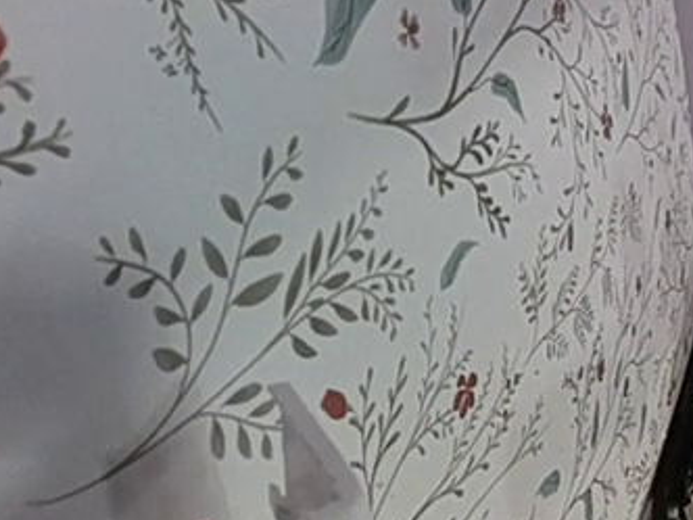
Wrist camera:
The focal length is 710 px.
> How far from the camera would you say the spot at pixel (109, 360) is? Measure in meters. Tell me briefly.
The spot at pixel (109, 360) sits 0.105 meters from the camera.
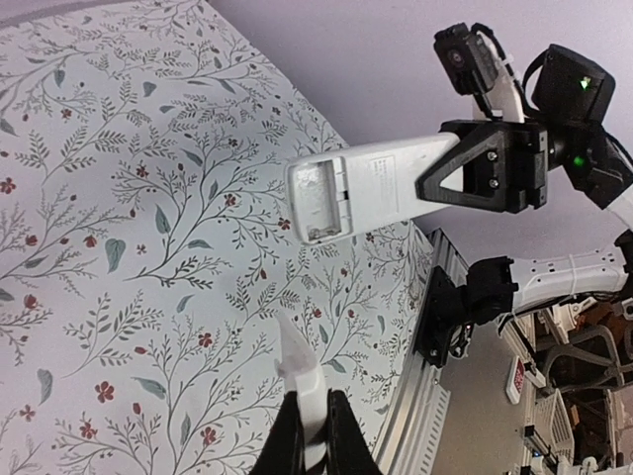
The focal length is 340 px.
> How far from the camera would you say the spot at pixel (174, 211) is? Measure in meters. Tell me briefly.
The spot at pixel (174, 211) sits 0.326 meters from the camera.
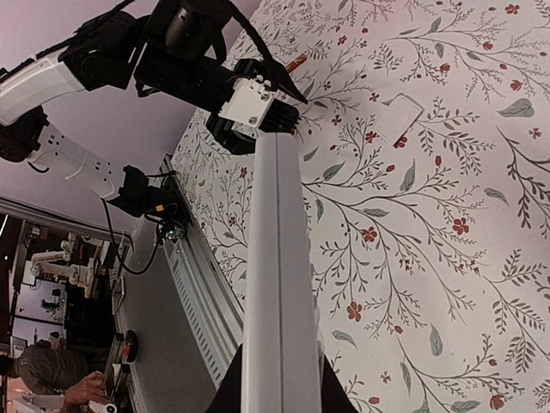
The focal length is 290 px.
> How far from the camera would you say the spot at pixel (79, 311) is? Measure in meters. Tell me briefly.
The spot at pixel (79, 311) sits 3.103 meters from the camera.
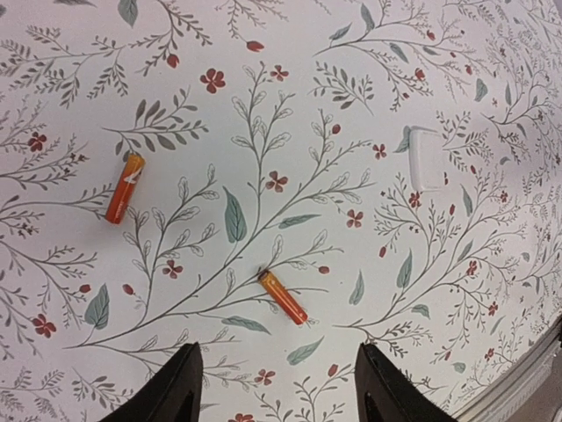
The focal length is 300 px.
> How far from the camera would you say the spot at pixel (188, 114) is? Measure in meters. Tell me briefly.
The spot at pixel (188, 114) sits 0.178 meters from the camera.
